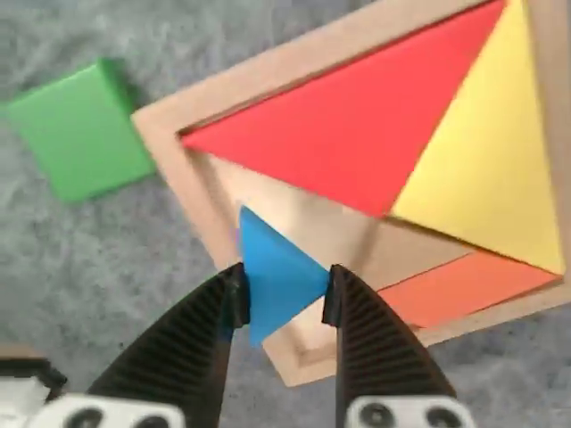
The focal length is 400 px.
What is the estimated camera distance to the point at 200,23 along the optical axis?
0.116m

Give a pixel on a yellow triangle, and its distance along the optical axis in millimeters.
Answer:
(486,170), 124 millimeters

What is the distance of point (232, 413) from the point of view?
0.184m

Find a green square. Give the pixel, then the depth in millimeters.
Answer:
[81,129], 120 millimeters

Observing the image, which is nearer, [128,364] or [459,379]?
[128,364]

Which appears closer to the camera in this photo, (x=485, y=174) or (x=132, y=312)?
(x=485, y=174)

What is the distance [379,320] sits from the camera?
10.2 centimetres

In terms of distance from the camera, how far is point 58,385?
0.175m

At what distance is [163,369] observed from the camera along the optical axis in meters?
0.084

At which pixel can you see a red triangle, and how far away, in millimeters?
(357, 117), 118 millimeters

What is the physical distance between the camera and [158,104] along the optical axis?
0.384 feet

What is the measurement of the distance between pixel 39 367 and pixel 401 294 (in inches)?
6.10

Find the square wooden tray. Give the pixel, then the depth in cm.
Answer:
(170,170), 12.6 cm

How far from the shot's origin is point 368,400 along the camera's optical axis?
75mm

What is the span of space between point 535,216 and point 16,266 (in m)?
0.185

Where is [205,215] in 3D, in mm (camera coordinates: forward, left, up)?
(134, 30, 0)

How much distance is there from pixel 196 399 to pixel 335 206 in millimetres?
78

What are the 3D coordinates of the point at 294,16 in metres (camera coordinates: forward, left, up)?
(0.115, 0.000, 0.057)

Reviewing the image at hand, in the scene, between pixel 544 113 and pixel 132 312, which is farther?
pixel 132 312

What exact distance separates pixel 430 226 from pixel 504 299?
4.4 centimetres

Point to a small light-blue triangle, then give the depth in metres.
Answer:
(268,254), 0.127 metres

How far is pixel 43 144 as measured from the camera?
0.400 ft
